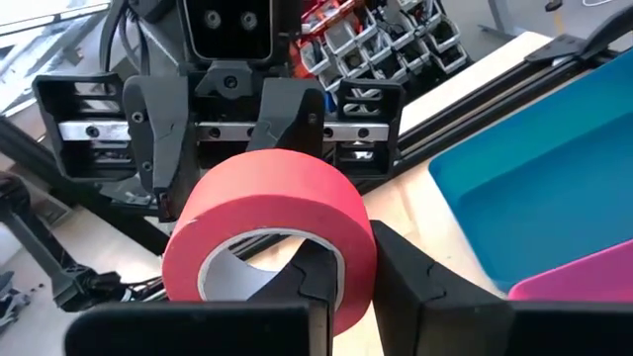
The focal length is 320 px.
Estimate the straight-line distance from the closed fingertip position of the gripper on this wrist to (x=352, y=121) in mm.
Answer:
83

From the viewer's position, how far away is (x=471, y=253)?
0.346 metres

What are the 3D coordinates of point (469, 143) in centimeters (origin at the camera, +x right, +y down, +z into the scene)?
(17.8, -4.2, 37.1)

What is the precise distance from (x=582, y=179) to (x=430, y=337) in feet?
1.228

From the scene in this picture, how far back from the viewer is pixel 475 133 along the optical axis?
469mm

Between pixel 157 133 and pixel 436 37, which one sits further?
pixel 436 37

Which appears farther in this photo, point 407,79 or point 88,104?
point 407,79

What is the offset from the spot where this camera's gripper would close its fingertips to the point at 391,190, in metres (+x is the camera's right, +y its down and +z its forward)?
(0.104, -0.002, 0.387)

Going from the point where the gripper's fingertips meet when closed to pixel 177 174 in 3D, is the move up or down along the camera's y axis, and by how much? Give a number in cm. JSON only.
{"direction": "up", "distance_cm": 2.0}

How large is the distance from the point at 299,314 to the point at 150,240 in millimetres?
619

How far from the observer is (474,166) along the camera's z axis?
387 mm

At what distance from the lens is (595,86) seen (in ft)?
1.107

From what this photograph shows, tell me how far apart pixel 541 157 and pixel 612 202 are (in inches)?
3.64

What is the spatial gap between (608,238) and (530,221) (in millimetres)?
64

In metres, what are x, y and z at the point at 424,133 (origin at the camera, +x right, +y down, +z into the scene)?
(0.174, -0.075, 0.517)

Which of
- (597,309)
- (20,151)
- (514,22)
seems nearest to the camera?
(597,309)

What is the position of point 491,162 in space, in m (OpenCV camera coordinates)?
(0.211, -0.021, 0.385)

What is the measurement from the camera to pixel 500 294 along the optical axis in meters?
0.299

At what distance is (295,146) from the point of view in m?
0.155

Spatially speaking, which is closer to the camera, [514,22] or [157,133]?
[157,133]

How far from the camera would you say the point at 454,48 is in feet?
6.355

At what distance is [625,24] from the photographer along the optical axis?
15.01 inches

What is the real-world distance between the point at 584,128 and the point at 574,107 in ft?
0.099

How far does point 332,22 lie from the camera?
6.231 feet

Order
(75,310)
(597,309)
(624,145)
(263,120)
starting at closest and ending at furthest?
1. (597,309)
2. (263,120)
3. (624,145)
4. (75,310)

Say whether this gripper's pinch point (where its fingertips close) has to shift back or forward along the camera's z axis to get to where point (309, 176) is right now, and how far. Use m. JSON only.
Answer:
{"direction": "back", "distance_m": 0.030}

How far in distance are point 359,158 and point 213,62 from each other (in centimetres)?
9.8
